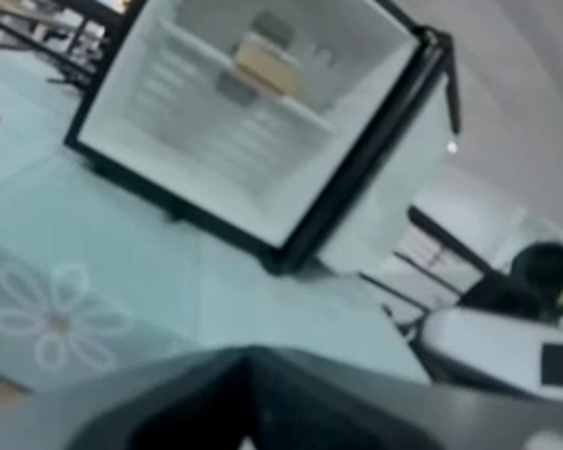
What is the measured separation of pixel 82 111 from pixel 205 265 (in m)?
0.289

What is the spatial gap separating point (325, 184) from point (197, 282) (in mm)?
257

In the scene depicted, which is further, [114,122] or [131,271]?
[114,122]

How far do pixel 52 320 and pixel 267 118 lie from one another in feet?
1.775

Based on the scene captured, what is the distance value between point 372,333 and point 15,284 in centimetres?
56.7

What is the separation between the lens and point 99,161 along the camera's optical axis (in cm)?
42.8

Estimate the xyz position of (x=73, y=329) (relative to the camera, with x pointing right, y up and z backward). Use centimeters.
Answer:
(-20.4, -11.1, -27.9)

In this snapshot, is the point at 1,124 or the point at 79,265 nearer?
the point at 79,265

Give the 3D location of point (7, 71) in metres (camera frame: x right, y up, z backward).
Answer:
(-0.636, 0.349, -0.537)

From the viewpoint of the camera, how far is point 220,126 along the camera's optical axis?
2.101ft

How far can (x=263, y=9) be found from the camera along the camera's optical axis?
0.553 metres

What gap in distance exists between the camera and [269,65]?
0.430 m

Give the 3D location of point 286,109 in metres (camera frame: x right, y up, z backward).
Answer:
(0.014, 0.244, -0.653)

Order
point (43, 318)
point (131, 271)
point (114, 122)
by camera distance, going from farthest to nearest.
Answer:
1. point (114, 122)
2. point (131, 271)
3. point (43, 318)

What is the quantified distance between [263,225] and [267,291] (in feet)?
0.389

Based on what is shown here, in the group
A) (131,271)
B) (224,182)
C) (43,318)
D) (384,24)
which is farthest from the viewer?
(224,182)

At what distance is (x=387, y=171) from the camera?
1.691ft

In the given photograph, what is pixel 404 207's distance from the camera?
2.349 feet

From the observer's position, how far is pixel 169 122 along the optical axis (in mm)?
612

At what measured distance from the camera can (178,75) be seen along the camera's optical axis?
0.575 m

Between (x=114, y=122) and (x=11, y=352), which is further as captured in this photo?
(x=114, y=122)

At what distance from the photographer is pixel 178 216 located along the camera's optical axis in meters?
0.492

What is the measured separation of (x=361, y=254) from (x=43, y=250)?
467 millimetres
